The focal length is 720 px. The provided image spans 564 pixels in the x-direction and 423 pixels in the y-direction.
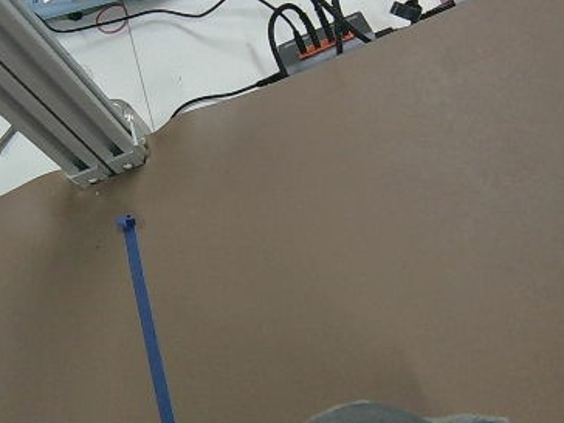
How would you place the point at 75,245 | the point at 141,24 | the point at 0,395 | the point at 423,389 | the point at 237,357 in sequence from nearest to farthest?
the point at 423,389
the point at 237,357
the point at 0,395
the point at 75,245
the point at 141,24

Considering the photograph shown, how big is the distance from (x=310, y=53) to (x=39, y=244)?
1.027 ft

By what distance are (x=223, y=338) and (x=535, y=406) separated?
21.7 centimetres

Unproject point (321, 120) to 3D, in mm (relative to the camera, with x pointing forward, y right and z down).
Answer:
(585, 32, -75)

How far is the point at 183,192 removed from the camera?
593 mm

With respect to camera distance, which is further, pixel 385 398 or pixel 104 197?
pixel 104 197

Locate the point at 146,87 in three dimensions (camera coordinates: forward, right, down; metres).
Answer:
(0.787, -0.150, -0.138)

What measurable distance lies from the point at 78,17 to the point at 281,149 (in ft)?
1.326

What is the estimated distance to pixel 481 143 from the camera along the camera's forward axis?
1.772 feet

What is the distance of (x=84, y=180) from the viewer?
60.8cm

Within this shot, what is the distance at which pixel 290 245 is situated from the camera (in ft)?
1.800

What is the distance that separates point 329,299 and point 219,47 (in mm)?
370

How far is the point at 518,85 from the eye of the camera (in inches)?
21.69

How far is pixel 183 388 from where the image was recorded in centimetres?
52.6

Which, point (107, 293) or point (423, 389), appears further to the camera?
point (107, 293)

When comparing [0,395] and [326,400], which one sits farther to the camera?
[0,395]

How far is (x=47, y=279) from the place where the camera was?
1.955 ft

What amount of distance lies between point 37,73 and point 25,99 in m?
0.026

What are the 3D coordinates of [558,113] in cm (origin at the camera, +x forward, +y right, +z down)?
(53.3, 20.3, -7.2)

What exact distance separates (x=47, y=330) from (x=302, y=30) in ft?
1.271

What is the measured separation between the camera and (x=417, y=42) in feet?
1.939

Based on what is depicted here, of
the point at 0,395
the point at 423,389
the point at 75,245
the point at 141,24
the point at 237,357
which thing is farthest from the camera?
the point at 141,24

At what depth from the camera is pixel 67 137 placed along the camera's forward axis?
21.73 inches
